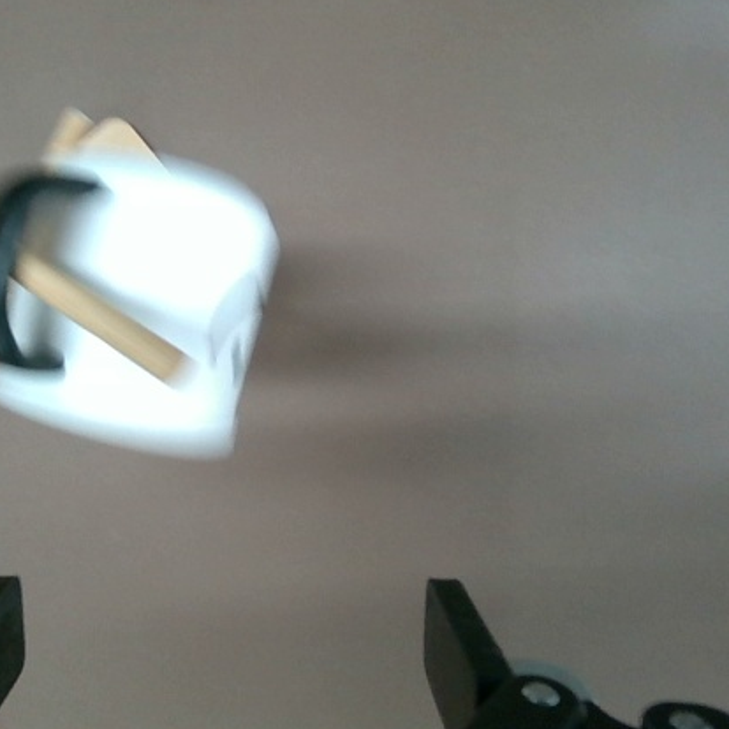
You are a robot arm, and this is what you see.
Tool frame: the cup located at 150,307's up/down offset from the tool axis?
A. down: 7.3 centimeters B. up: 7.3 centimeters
B
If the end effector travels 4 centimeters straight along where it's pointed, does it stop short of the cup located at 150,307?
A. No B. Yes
B
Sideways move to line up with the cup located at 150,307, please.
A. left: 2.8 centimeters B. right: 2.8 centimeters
A
